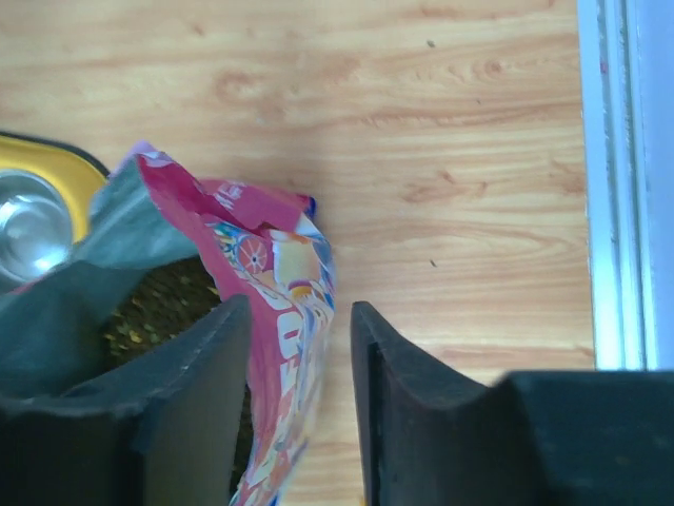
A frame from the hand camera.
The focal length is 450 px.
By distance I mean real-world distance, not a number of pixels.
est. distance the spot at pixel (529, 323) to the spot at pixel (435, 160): 19.1 centimetres
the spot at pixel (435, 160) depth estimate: 47.2 centimetres
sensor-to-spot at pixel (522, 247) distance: 46.9 centimetres
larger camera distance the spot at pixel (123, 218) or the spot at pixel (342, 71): the spot at pixel (342, 71)
